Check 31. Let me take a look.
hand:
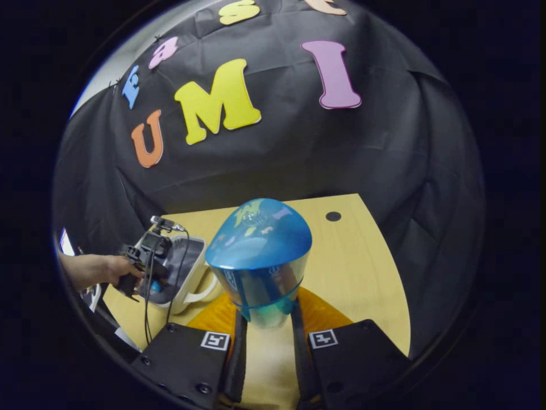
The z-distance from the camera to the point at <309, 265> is 47.9 cm.
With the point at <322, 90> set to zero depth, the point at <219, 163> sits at 21.4 cm.
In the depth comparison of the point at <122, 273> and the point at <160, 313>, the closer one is the point at <122, 273>.
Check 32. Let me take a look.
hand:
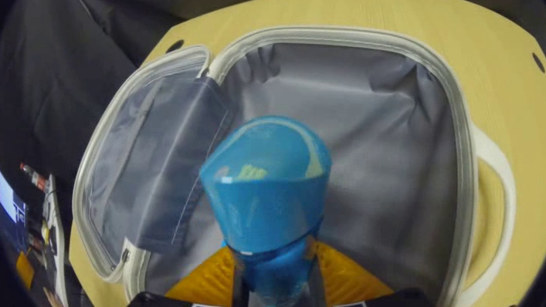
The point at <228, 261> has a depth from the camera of 11.3 cm.
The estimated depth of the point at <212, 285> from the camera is 9.2 cm.
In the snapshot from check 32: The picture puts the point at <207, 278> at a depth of 9.8 cm.
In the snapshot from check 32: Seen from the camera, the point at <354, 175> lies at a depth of 22.3 cm.
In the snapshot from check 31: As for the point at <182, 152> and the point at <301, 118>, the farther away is the point at <182, 152>.
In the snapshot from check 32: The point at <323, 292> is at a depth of 8.7 cm.
